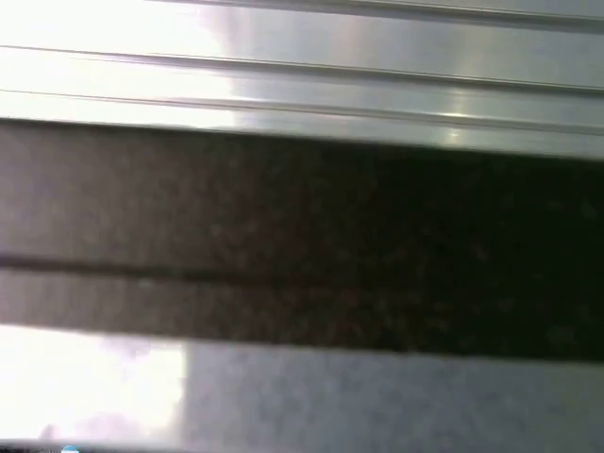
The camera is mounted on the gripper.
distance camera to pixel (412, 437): 16.6cm
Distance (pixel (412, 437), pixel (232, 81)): 19.5cm
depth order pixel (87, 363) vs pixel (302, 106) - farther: pixel (302, 106)
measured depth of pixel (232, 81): 19.7cm
